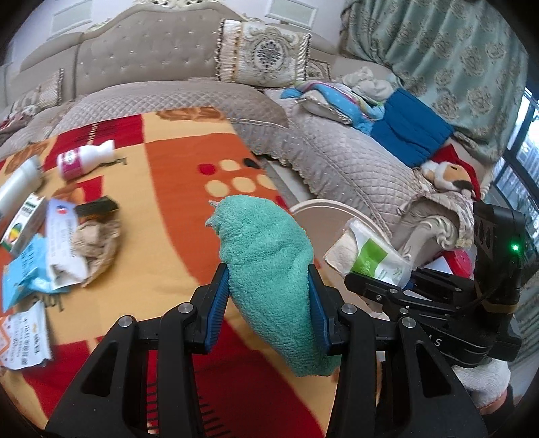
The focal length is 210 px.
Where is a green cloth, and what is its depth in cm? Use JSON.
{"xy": [270, 270], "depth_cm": 10.2}
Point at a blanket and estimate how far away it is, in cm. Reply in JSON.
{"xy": [189, 209], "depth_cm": 24.9}
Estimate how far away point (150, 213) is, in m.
0.231
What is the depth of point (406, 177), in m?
0.715
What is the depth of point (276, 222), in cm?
11.6
